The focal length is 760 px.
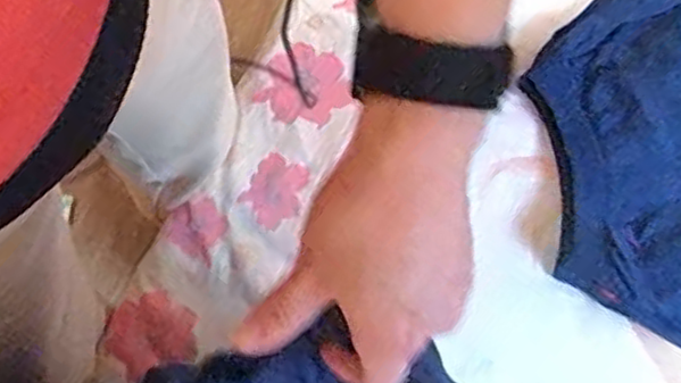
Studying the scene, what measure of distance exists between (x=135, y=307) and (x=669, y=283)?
21.16 inches

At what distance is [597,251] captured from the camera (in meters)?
0.766

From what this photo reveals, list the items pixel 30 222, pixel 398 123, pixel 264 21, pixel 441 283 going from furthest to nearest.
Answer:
1. pixel 264 21
2. pixel 30 222
3. pixel 441 283
4. pixel 398 123

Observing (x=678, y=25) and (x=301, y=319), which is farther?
(x=678, y=25)

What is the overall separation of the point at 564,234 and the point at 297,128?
29.5 cm

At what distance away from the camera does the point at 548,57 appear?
31.83 inches

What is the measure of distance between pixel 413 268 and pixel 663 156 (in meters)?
0.558

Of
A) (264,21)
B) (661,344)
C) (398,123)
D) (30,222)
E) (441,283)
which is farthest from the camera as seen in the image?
(264,21)

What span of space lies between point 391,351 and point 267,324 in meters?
0.055

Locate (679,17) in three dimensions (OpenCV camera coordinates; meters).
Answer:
(0.365, -0.188, 0.818)

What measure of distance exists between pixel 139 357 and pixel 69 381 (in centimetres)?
11.9

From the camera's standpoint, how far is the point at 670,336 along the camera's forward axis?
2.471ft

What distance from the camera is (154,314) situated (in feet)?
2.562

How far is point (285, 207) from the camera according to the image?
0.789 meters

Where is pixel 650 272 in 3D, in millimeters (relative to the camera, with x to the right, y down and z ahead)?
(305, 79, 757)

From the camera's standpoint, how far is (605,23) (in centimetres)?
82.6

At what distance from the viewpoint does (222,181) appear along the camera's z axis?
0.802 meters

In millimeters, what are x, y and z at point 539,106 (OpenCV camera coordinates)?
(210, -91, 804)

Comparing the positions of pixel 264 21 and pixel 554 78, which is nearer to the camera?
pixel 554 78

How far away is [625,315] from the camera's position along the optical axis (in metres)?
0.759

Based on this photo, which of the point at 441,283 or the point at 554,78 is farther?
the point at 554,78

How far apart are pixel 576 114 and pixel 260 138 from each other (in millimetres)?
333

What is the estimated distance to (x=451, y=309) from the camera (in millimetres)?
328
